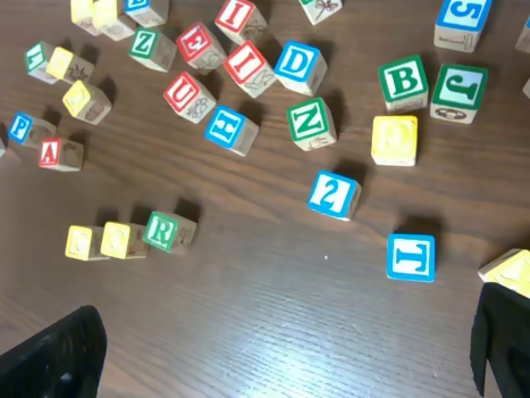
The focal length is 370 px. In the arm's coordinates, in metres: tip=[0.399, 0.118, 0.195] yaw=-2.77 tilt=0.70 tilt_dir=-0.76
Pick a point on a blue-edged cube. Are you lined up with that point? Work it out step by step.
Blue-edged cube: at (411, 248)
Where the gripper would land if lowered straight down: (368, 286)
Gap right in the image ≈ 0.033 m
Gap up in the image ≈ 0.027 m
Image right, in the arm's axes = (cos(yaw), sin(yaw)) = (cos(-2.77), sin(-2.77)) = (-0.932, -0.363)
Image up, in the arm's axes = (-sin(yaw), cos(yaw)) = (0.363, -0.932)
Move = gap right × image right + gap up × image up = 0.033 × (-0.932, -0.363) + 0.027 × (0.363, -0.932) = (-0.021, -0.037) m
Target = tip + move = (0.399, 0.118) + (-0.021, -0.037) = (0.378, 0.081) m
Distance to move = √((-0.021)² + (-0.037)²) = 0.043 m
Lined up (within 0.02 m)? 0.043 ≥ 0.02, so no
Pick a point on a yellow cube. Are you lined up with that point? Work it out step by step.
Yellow cube: at (393, 129)
Where the gripper would land if lowered straight down: (368, 286)
Gap right in the image ≈ 0.026 m
Gap up in the image ≈ 0.110 m
Image right, in the arm's axes = (cos(yaw), sin(yaw)) = (cos(-2.77), sin(-2.77)) = (-0.932, -0.363)
Image up, in the arm's axes = (-sin(yaw), cos(yaw)) = (0.363, -0.932)
Move = gap right × image right + gap up × image up = 0.026 × (-0.932, -0.363) + 0.110 × (0.363, -0.932) = (0.016, -0.112) m
Target = tip + move = (0.399, 0.118) + (0.016, -0.112) = (0.415, 0.006) m
Distance to move = √(0.016² + (-0.112)²) = 0.113 m
Lined up (within 0.02 m)? 0.113 ≥ 0.02, so no
